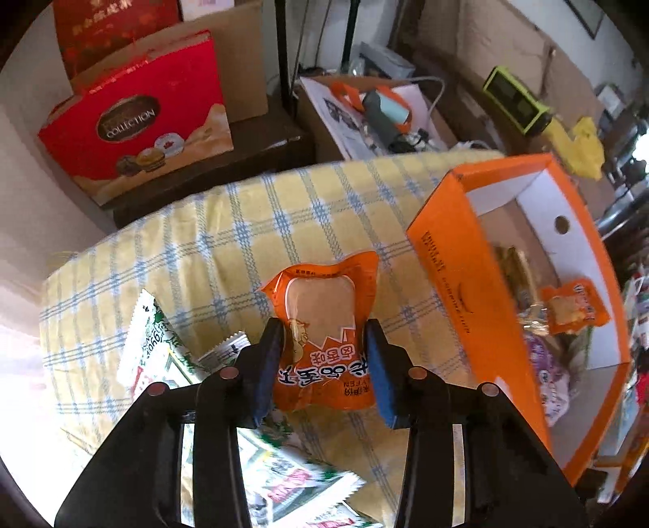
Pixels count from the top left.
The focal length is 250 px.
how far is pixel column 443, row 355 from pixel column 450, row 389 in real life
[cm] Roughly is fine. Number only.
9
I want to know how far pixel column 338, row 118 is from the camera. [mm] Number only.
443
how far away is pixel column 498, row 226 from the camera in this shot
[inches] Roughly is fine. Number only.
8
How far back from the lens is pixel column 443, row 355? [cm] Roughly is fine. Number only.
15
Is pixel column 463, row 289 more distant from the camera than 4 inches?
yes
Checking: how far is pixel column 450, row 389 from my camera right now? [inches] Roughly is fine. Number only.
3
